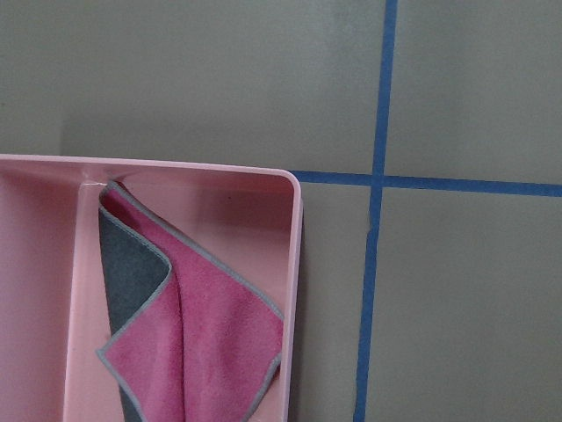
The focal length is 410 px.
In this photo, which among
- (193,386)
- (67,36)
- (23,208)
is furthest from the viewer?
(67,36)

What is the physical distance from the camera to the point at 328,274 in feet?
1.21

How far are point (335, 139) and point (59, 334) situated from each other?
32.2cm

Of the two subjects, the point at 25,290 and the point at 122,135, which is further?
the point at 122,135

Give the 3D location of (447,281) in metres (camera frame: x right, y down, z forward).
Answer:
(0.143, 0.062, 0.352)

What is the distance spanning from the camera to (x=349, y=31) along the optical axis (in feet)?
1.20

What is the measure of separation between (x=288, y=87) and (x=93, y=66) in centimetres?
19.9

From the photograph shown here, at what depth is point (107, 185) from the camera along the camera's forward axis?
0.39 meters

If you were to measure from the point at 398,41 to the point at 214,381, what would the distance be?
348 millimetres

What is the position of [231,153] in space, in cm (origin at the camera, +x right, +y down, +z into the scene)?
(-4.8, -5.3, 38.2)

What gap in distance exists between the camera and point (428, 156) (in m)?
0.35

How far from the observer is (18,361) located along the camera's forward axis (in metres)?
0.35

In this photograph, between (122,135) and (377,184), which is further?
(122,135)

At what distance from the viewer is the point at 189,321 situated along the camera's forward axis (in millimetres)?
381

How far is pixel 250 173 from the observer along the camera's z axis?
279mm

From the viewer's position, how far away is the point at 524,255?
0.34 m

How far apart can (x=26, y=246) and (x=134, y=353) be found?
0.442ft

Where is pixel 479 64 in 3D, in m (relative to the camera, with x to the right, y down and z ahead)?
(0.170, -0.125, 0.350)

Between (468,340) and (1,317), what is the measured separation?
390 mm

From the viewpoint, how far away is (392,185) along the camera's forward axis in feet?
1.18

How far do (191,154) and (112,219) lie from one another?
0.315ft

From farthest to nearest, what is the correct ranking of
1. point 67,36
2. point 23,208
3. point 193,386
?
1. point 67,36
2. point 193,386
3. point 23,208

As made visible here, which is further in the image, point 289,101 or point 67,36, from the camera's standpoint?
point 67,36
